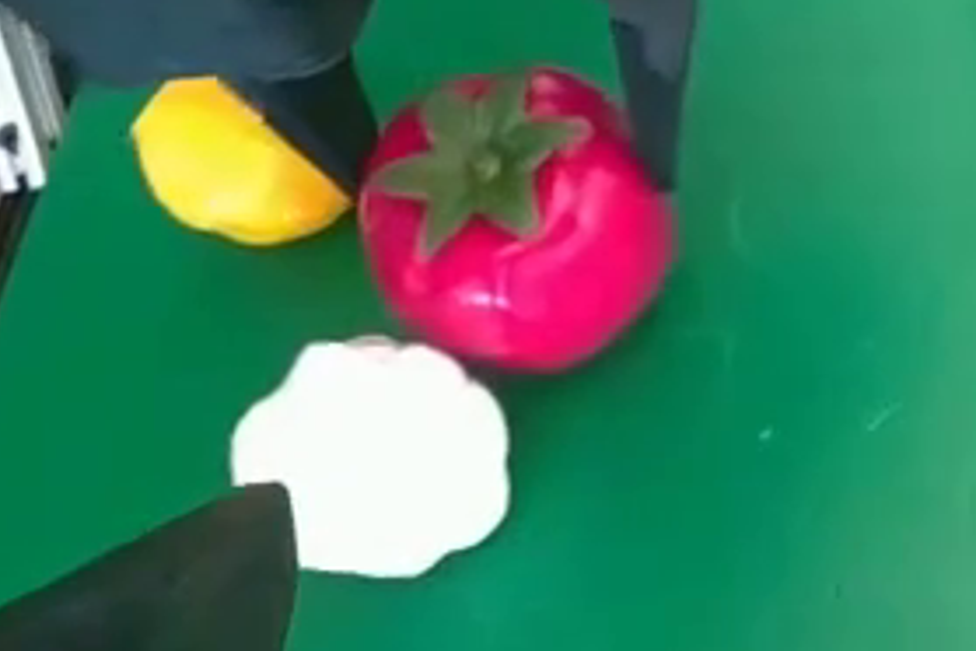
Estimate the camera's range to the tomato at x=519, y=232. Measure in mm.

roughly 232mm

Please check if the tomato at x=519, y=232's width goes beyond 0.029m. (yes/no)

yes

